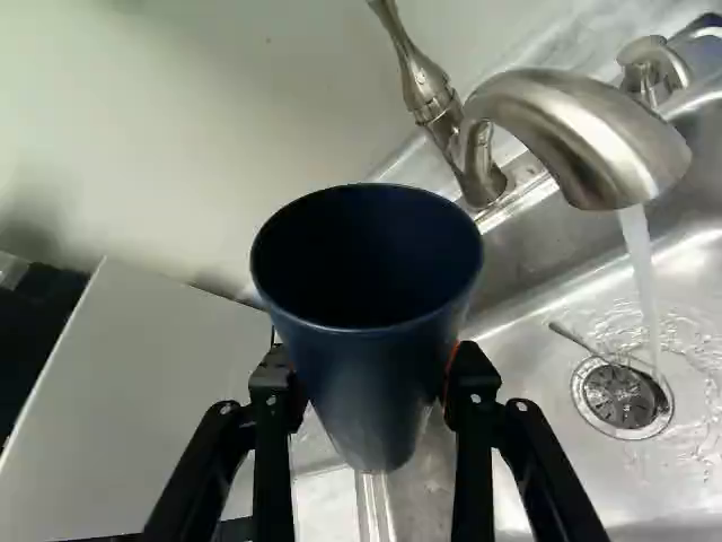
- From the camera, how far is the spot at (167, 259), in inches?
= 20.3
- Which one is closer up, the spot at (324, 85) or the spot at (583, 351)?
= spot at (324, 85)
- Would you say the spot at (441, 443) or the spot at (190, 515) is farther from the camera?
= spot at (441, 443)
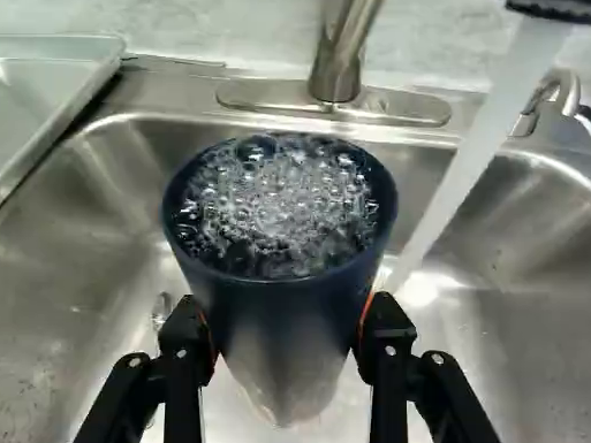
- From the camera, how far is the sink near (550, 392), in inches?
= 10.8
- Which one is closer up, the spot at (32, 372) or the spot at (197, 374)?
= spot at (197, 374)
- Would you say the spot at (27, 426) or the spot at (379, 28) is farther from the camera?
= spot at (379, 28)
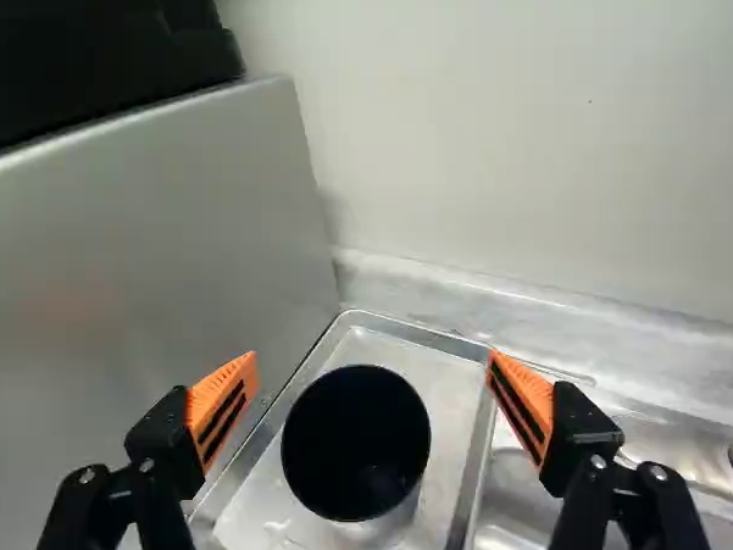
- From the camera, how far is the cup near (356, 442), in inches?
= 9.4
- Which one is closer up, the tray near (450, 396) or the spot at (267, 89)?
= spot at (267, 89)
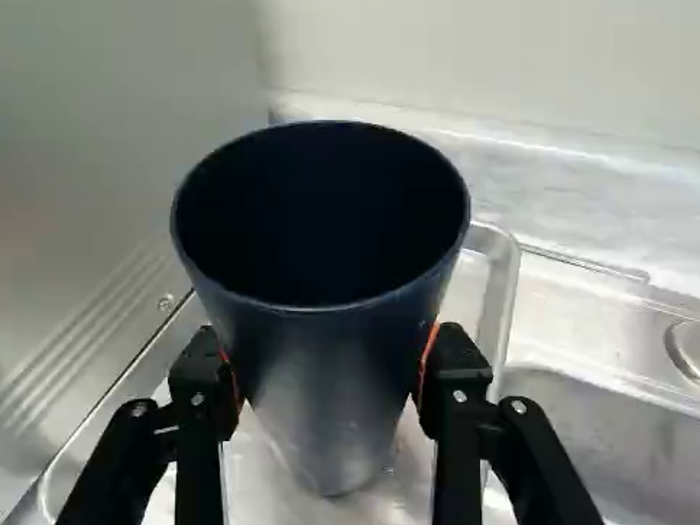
- From the camera, how far is the metal tray near (504, 298), in inches?
= 10.8
- Which one is closer up, the spot at (317, 185) or the spot at (449, 86)?
= spot at (317, 185)
